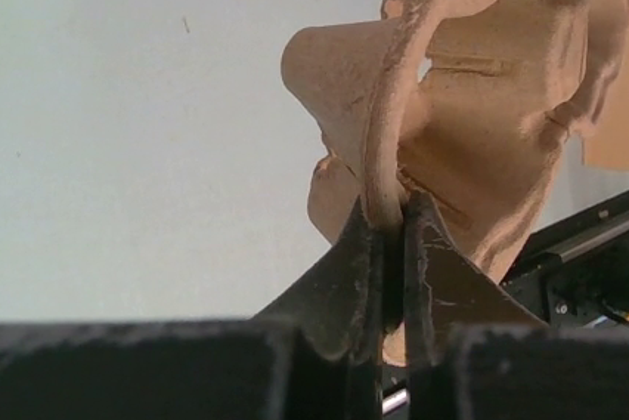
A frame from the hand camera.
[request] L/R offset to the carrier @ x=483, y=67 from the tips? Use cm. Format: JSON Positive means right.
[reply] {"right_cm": 2.7}
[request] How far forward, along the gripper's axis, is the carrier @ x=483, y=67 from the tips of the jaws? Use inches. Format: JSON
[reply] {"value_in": 2.3}
